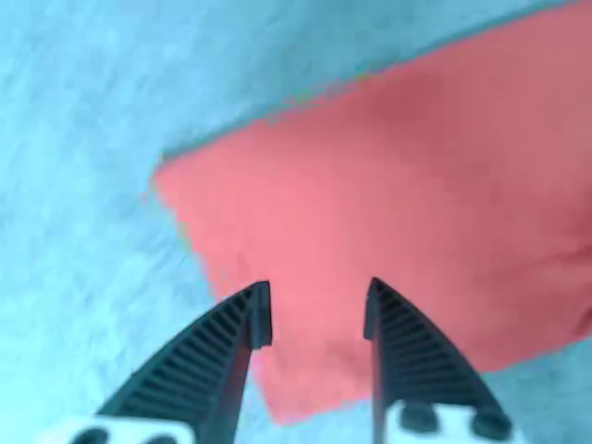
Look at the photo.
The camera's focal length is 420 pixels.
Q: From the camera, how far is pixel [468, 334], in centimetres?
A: Its depth is about 21.1 cm.
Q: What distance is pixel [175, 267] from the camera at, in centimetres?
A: Close to 21.6 cm.
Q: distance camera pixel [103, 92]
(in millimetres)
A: I'd estimate 201 mm.
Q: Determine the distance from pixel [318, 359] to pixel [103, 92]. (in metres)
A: roughly 0.172 m
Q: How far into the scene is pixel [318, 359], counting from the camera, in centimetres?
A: Roughly 22.1 cm from the viewpoint.
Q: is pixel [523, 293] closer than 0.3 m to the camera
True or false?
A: True.
